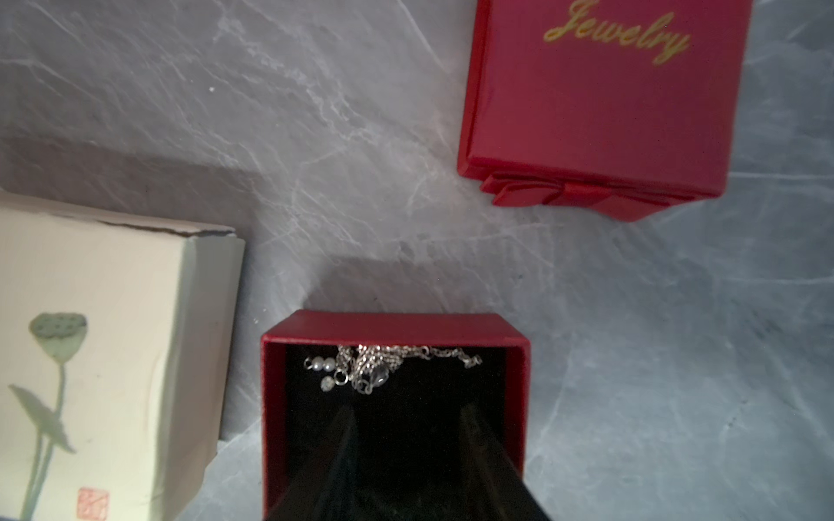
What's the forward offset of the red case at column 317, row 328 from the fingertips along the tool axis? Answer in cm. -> 1.4cm more.
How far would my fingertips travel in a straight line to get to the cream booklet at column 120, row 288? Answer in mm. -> The cream booklet at column 120, row 288 is 93mm away.
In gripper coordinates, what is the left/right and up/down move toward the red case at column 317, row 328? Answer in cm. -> The gripper should go 3.1cm left and 2.4cm up.
